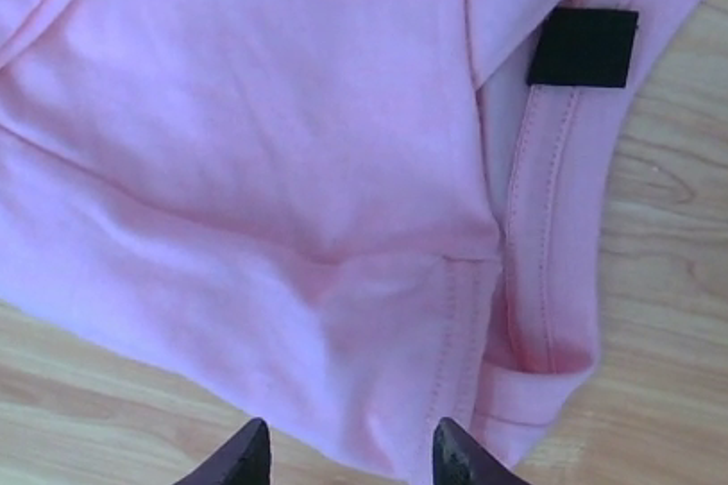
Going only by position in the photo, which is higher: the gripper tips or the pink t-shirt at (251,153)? The pink t-shirt at (251,153).
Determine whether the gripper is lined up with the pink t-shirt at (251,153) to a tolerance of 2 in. Yes
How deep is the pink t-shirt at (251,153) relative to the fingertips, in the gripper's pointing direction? Approx. 66 mm.
